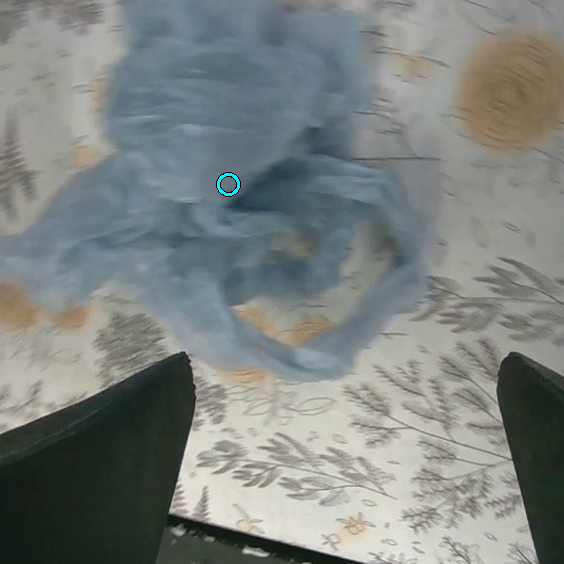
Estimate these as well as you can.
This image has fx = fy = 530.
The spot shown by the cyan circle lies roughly 70 mm from the fingertips.
